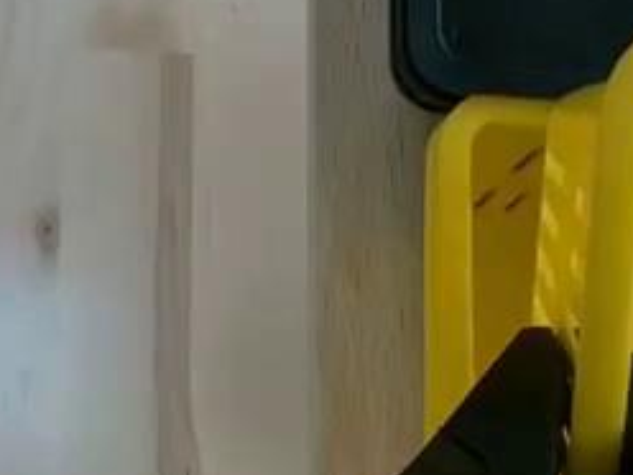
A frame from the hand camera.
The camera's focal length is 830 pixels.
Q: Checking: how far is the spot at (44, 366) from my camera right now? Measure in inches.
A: 12.4 in
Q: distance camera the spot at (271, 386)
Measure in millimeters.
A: 323 mm
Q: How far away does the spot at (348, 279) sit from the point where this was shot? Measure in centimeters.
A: 18.2 cm
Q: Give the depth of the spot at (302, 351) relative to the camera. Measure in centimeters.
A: 32.6 cm
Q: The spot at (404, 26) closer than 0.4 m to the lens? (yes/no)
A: yes
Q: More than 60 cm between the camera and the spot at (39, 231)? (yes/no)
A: no
